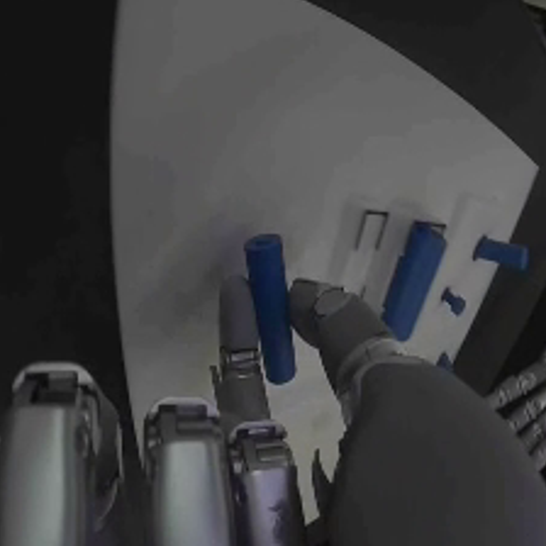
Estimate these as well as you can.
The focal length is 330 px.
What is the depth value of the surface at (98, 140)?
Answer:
Relative to the camera, the surface at (98, 140) sits at a depth of 4.2 inches.
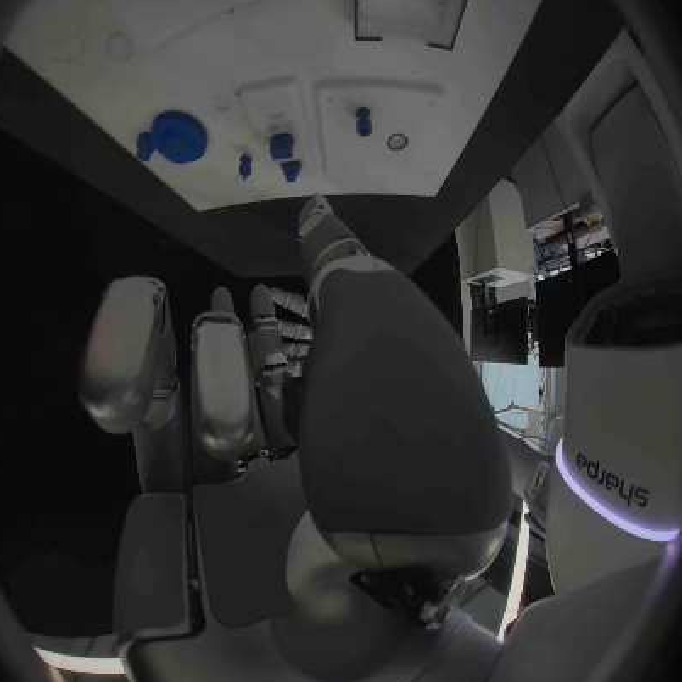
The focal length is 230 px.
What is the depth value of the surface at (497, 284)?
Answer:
Relative to the camera, the surface at (497, 284) sits at a depth of 67.9 inches.
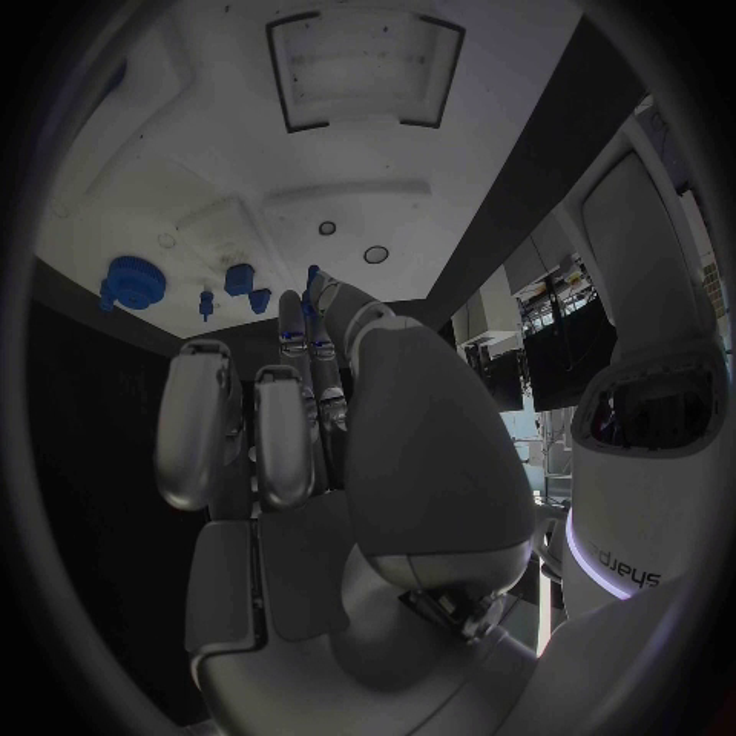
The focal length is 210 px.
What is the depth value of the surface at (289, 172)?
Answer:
Relative to the camera, the surface at (289, 172) sits at a depth of 3.8 inches.
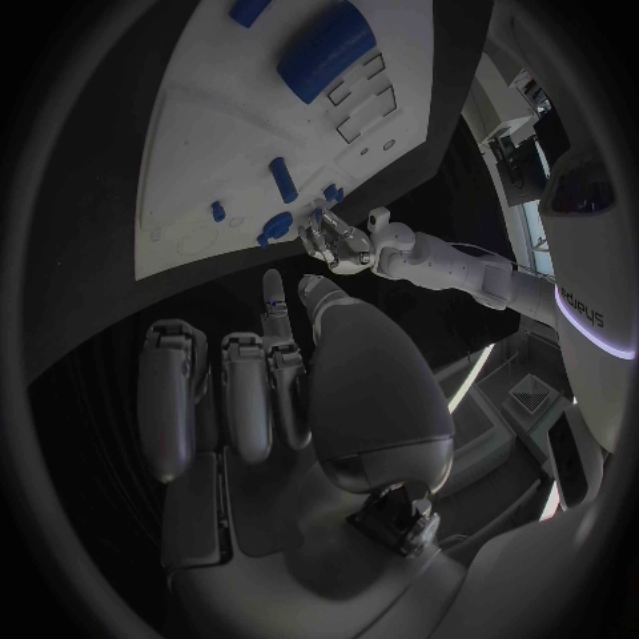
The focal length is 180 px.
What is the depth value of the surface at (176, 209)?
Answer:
Relative to the camera, the surface at (176, 209) sits at a depth of 5.0 inches.
